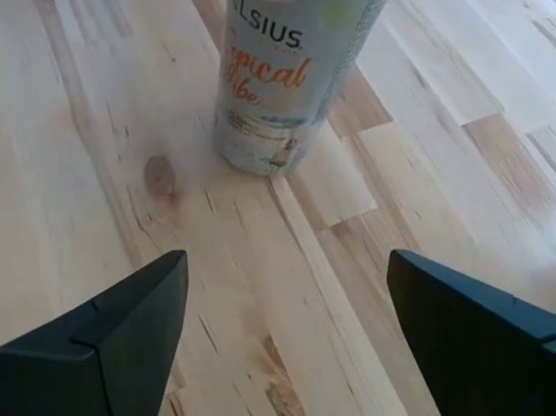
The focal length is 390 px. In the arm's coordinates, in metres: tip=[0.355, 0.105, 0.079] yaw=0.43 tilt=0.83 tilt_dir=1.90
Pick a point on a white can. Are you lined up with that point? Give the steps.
White can: at (301, 21)
Going straight down, the gripper lands at: (255, 319)
Error right in the image: about 0.004 m
Error up in the image: about 0.080 m
Image right, in the arm's axes = (cos(yaw), sin(yaw)) = (cos(0.43), sin(0.43)) = (0.909, 0.417)
Image up, in the arm's axes = (-sin(yaw), cos(yaw)) = (-0.417, 0.909)
Move = error right * image right + error up * image up = 0.004 * (0.909, 0.417) + 0.080 * (-0.417, 0.909) = (-0.030, 0.074) m
Goal = tip + move = (0.355, 0.105) + (-0.030, 0.074) = (0.325, 0.179) m
Distance to move = sqrt((-0.030)^2 + 0.074^2) = 0.080 m
Lined up (within 0.02 m)? 0.080 >= 0.02, so no
